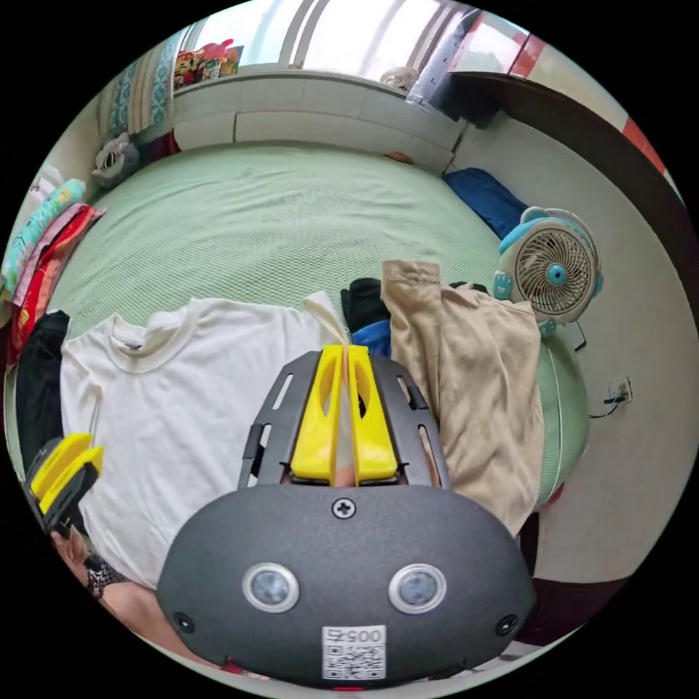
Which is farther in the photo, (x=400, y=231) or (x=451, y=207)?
(x=451, y=207)

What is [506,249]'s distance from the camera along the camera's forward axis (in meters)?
0.39

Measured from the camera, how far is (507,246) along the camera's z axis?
0.39 metres

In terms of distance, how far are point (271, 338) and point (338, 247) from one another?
233mm

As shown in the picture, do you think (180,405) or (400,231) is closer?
(180,405)

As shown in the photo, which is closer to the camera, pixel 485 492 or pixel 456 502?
pixel 456 502

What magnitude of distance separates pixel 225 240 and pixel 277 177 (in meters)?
0.41

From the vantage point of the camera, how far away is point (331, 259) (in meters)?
0.36

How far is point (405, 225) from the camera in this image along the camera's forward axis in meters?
0.49

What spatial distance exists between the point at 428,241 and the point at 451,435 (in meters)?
0.51

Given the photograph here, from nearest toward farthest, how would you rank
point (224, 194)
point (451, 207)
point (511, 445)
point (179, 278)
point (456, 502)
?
point (456, 502)
point (511, 445)
point (179, 278)
point (224, 194)
point (451, 207)

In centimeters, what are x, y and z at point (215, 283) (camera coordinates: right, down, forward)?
(-22.6, -11.7, 28.1)

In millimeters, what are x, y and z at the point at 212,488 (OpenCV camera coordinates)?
(-170, 162, 181)

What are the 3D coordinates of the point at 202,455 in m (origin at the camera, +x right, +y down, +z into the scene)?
(-0.184, 0.124, 0.193)

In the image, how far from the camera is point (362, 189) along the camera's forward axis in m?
0.55

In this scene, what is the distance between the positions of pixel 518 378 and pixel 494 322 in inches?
3.29

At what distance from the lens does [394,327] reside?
17.7 centimetres

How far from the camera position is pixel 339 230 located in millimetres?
403

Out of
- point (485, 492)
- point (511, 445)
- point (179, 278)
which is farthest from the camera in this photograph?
point (179, 278)

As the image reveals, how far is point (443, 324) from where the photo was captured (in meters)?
0.17

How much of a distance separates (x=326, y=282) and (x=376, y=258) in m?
0.13

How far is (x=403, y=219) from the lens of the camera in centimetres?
50.4

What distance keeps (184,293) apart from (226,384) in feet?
0.60
